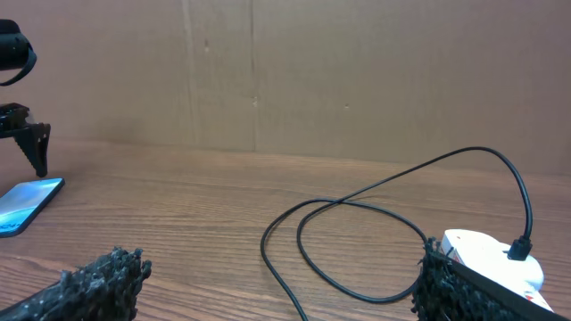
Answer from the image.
**At what distance from the camera does the cardboard wall at (285, 72) appear? Use m. Roughly is fine.**
0.59

**At what distance from the camera does the point at (30, 94) appear? Use m. Roughly is fine.**
0.72

**At what distance from the camera does the point at (18, 168) appear? Use m. Roughly is fine.**
0.59

**At what distance from the camera does the point at (541, 212) appear? Use m. Roughly is fine.**
0.45

